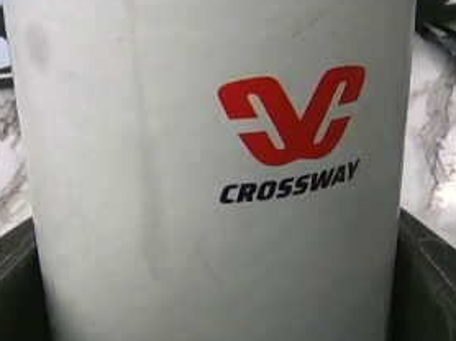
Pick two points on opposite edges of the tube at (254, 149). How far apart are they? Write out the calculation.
Real size ≈ 5.7 cm
Opposite edges: (25, 149), (402, 149)
Apparent size = 402 - 25 = 377 px
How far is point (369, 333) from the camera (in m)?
0.10
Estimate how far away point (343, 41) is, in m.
0.08
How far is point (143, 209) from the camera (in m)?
0.08
